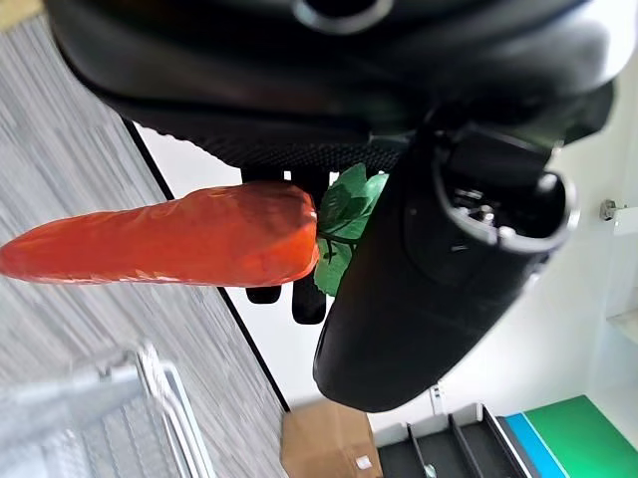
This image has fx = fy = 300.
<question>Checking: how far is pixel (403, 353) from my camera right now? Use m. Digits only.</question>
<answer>0.075</answer>
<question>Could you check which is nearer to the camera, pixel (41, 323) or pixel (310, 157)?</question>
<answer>pixel (310, 157)</answer>
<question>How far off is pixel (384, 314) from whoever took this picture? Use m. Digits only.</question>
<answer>0.070</answer>
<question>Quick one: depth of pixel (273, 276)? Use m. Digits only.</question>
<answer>0.108</answer>
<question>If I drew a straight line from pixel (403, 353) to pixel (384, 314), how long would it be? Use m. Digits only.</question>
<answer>0.013</answer>
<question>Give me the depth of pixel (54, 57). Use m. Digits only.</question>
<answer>1.078</answer>
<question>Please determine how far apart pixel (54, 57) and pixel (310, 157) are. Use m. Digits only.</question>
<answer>1.587</answer>
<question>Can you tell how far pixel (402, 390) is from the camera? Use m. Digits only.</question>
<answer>0.084</answer>
